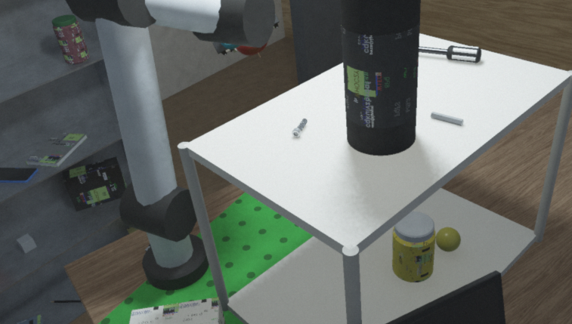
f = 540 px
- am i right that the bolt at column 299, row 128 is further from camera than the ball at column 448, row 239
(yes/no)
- No.
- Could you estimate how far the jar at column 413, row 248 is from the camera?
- 0.840 m.
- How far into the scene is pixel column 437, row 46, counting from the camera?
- 0.897 m.
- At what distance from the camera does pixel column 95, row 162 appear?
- 2.209 m.
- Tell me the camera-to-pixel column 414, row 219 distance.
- 0.862 m.
